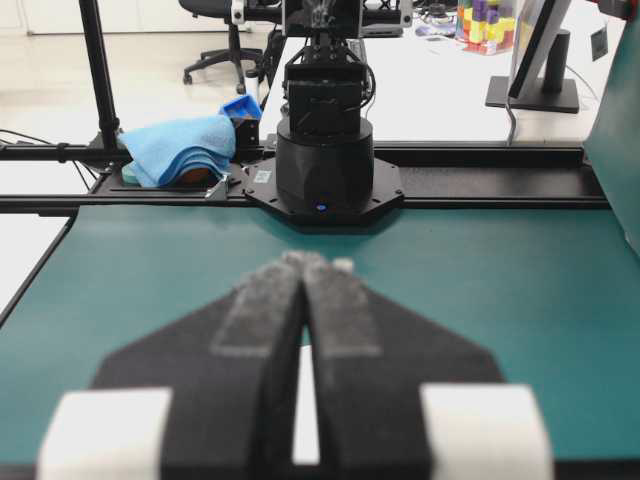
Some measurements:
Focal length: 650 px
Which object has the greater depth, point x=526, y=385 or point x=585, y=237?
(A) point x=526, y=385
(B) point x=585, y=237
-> (B)
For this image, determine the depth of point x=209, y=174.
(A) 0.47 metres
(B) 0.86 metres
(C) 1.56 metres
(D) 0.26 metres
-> (B)
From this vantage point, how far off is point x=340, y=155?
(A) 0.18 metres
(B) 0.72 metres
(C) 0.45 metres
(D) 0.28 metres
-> (B)
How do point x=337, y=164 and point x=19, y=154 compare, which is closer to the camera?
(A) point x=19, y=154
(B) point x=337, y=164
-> (B)
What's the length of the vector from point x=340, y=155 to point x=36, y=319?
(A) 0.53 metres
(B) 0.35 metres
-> (B)
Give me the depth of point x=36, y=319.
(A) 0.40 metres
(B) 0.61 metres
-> (B)
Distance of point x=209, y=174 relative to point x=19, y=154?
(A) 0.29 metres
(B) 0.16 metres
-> (A)
